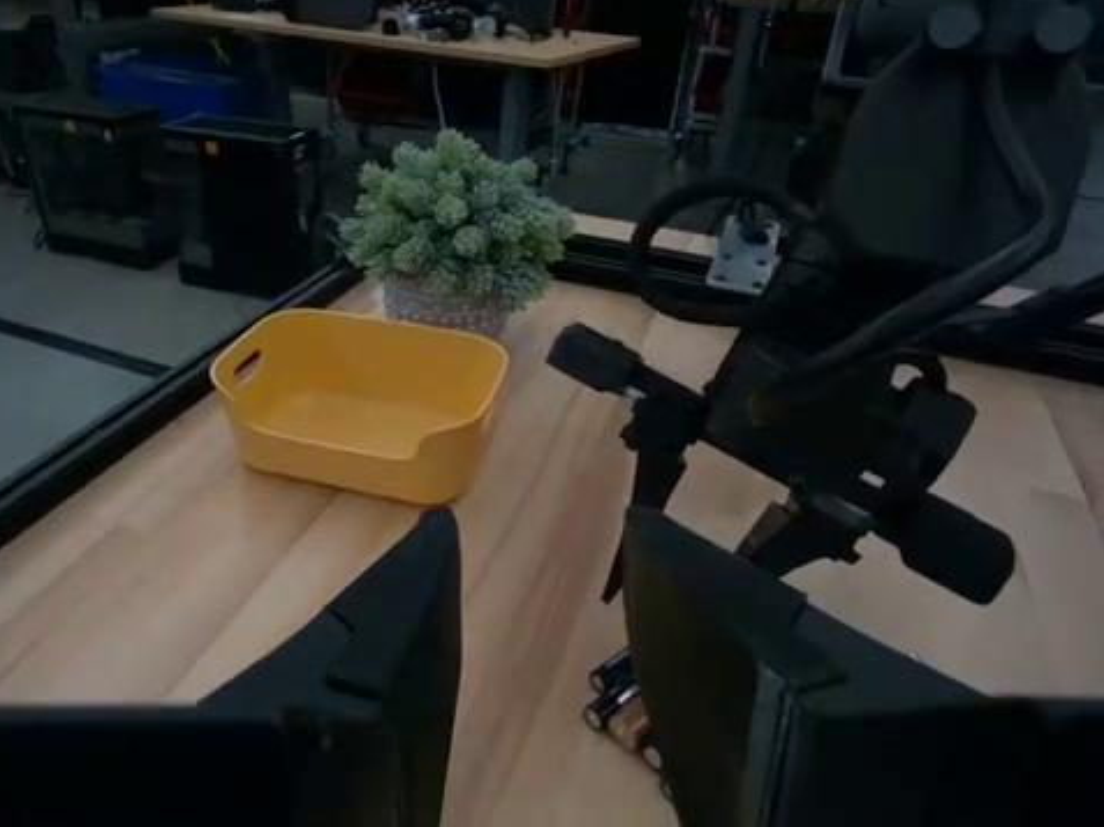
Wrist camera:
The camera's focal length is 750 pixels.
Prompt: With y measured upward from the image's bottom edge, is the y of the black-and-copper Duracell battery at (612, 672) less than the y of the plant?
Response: yes

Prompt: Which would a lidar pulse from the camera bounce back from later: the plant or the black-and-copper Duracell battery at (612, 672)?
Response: the plant

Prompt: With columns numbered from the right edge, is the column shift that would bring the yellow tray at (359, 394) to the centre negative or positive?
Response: negative

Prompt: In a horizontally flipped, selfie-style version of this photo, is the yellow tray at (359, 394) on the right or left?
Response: right

